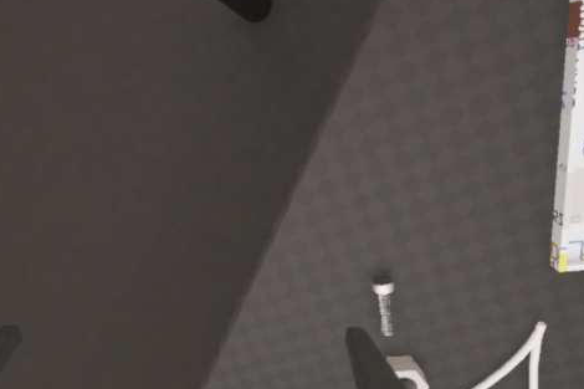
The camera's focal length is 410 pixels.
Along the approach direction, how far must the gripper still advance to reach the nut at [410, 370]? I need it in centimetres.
Approx. 12.9 centimetres.
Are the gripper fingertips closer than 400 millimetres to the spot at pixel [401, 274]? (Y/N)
Y.
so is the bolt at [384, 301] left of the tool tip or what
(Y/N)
N.
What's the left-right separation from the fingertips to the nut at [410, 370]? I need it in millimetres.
Should be 139 millimetres right.
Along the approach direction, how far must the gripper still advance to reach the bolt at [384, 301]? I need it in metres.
That'd be 0.145 metres.
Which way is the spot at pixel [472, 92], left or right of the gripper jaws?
Going by the photo, right.
